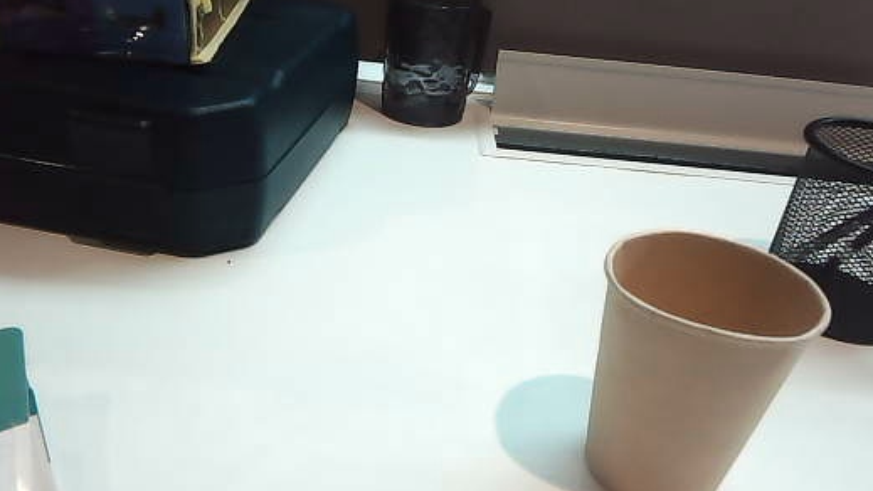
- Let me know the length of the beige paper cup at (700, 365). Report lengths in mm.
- 111 mm
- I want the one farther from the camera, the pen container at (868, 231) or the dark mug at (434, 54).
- the dark mug
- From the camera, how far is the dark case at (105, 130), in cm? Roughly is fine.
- 39 cm
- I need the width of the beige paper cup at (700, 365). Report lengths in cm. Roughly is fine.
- 7 cm
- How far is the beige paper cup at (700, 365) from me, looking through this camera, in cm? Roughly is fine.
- 25 cm
